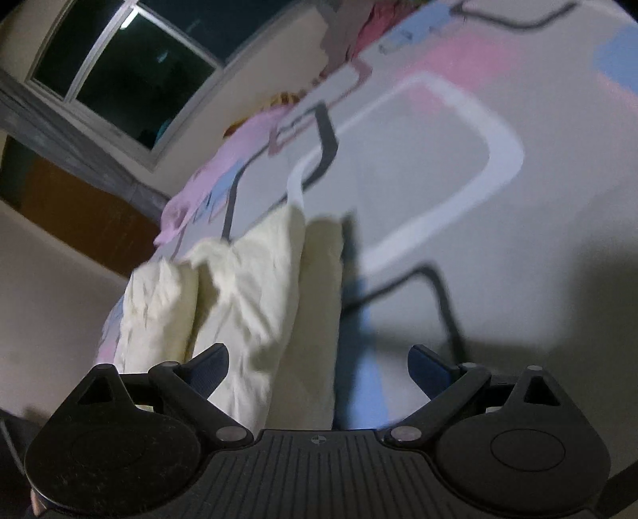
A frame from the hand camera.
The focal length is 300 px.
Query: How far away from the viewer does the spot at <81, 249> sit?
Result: 2213 millimeters.
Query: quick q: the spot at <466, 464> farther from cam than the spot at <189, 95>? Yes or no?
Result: No.
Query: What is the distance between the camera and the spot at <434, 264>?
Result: 203 millimeters.
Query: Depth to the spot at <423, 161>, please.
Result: 253 millimeters.
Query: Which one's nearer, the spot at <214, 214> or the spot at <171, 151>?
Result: The spot at <214, 214>.
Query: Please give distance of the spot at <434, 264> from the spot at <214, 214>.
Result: 512 millimeters.
